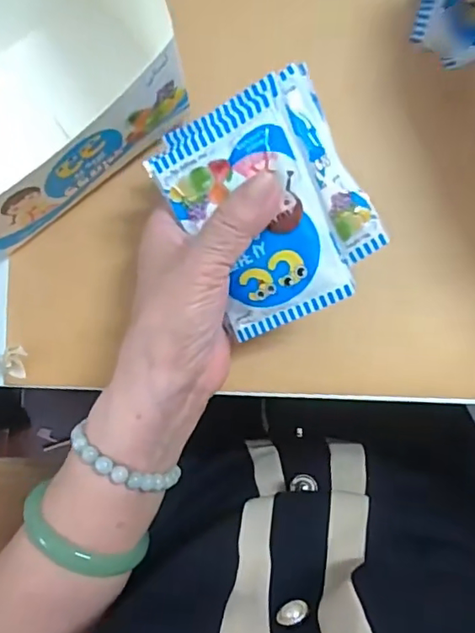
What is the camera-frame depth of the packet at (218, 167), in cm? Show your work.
Edge pixels: (200, 117), (304, 317)
Real size parallel to the image plane ≈ 11.4 cm
Apparent size = √((304 − 200)² + (317 − 117)²) = 225 px
Focal length ≈ 540 px
Distance from the camera = focal length × real size ÷ apparent size = 540 × 11.4 ÷ 225 = 27.4 cm
